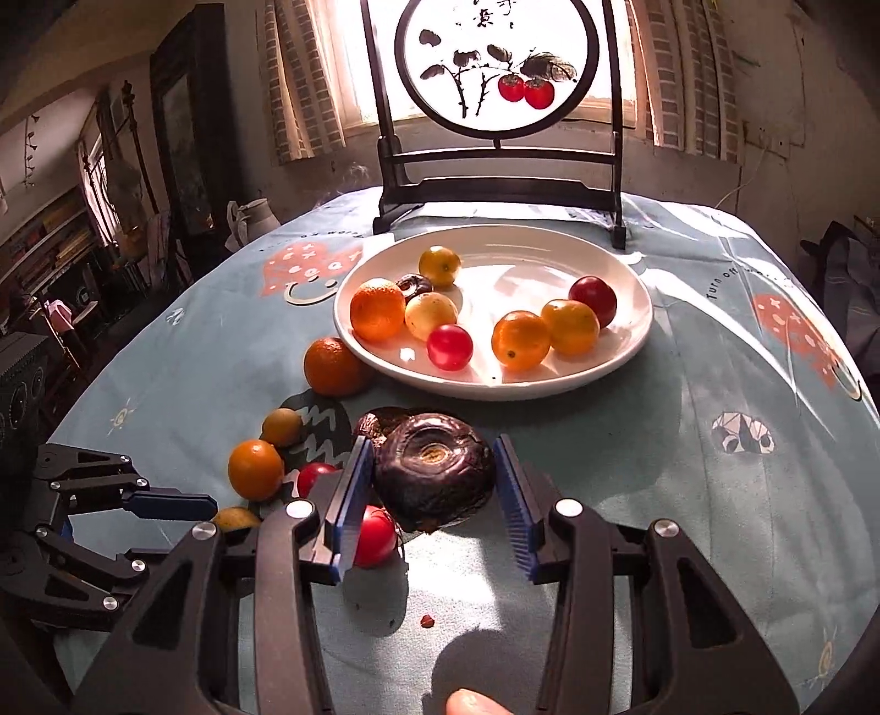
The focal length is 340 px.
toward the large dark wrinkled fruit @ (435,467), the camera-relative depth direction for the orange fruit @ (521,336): closer
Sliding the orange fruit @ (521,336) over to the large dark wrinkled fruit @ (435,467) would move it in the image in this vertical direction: down.
